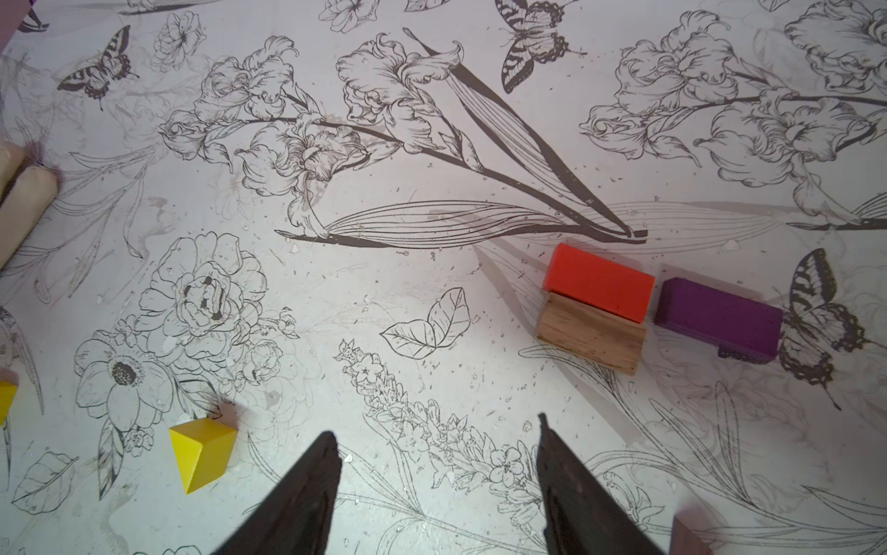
Of the yellow block at (204, 438) and the red block at (583, 276), the fingertips are closer to the red block.
The purple block at (722, 318) is positioned to the gripper's right.
Taken left-right from the claw, the plain-wood block at (589, 332) is located 9.4 centimeters right.
